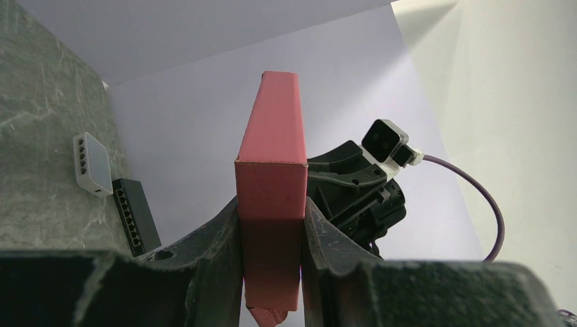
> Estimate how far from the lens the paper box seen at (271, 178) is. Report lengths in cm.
10.1 cm.
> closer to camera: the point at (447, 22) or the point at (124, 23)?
The point at (124, 23).
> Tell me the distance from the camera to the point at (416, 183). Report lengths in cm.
87.9 cm.
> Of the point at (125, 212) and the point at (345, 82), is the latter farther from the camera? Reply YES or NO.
YES.
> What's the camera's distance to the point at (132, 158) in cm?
77.5 cm.
